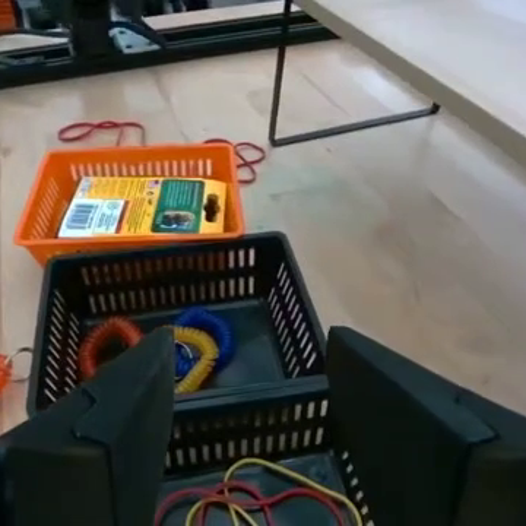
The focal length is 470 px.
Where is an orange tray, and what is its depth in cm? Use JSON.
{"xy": [203, 161], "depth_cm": 39.1}
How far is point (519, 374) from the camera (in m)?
0.298
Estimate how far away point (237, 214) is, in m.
0.323
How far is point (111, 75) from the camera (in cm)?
61.6
